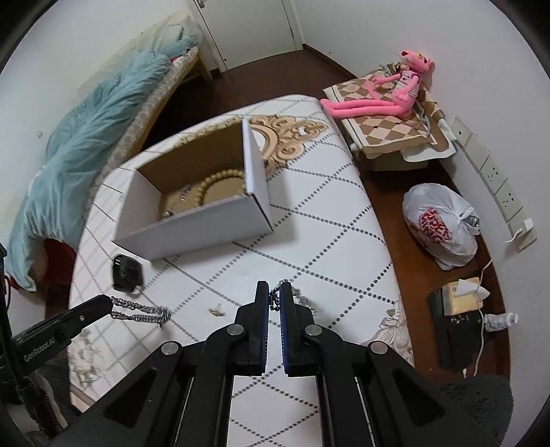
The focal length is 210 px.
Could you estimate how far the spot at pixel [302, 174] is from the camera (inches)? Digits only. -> 9.9
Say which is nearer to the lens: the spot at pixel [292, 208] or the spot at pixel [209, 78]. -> spot at pixel [292, 208]
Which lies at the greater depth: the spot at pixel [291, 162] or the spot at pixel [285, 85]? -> spot at pixel [285, 85]
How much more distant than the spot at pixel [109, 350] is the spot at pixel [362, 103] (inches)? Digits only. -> 15.4
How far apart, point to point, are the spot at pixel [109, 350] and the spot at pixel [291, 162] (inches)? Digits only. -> 15.1
